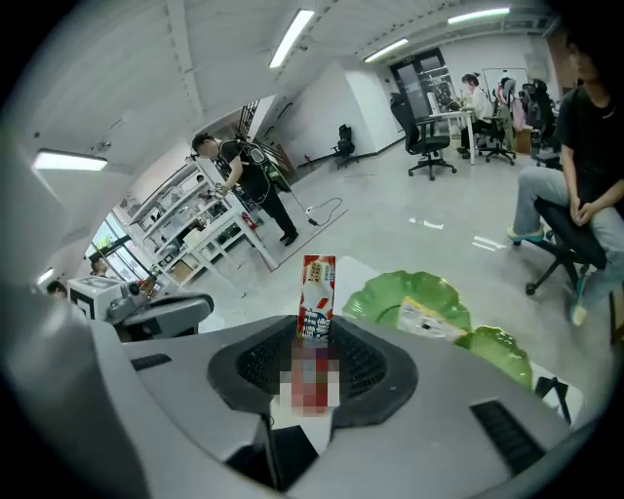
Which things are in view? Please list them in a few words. People, office chairs, desks, shelves, green leaf-shaped dishes, packets, ceiling lights
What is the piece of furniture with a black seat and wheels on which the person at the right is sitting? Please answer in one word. Chair
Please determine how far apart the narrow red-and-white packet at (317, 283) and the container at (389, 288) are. 0.5 ft
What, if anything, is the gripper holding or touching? The gripper appears to be holding a narrow red-and-white packet between its jaws.
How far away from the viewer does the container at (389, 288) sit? 0.7 ft
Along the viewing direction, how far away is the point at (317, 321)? 0.3 ft
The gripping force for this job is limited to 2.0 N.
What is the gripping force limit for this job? The gripping force limit is 2.0 N.
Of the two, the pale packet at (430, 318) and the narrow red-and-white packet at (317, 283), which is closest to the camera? The narrow red-and-white packet
